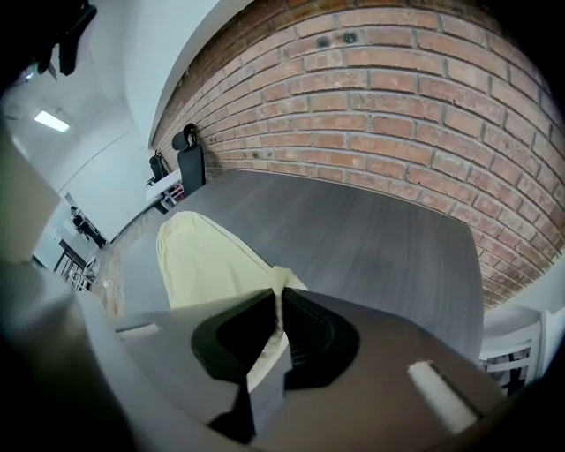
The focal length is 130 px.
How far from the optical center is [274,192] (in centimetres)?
48.5

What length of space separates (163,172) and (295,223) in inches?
131.71

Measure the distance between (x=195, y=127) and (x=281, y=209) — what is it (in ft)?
3.146

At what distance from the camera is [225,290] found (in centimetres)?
25.2

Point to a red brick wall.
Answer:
[397,98]

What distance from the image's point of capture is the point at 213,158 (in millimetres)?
875

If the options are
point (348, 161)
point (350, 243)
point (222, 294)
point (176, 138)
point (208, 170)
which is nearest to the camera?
point (222, 294)

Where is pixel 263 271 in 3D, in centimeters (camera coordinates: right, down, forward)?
(-3.7, 10.3, 27.0)

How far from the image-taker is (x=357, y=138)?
0.313 m

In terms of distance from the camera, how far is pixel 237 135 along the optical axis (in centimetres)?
58.4

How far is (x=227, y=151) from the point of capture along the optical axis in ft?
2.367

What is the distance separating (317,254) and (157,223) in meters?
0.756

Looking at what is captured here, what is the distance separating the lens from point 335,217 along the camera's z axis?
0.341 m

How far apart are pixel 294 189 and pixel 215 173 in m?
0.842

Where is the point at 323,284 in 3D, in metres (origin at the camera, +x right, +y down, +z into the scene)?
(0.079, 0.116, 0.229)

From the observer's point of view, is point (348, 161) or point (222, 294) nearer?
point (222, 294)

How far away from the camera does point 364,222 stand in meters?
0.309

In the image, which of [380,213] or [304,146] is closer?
[380,213]
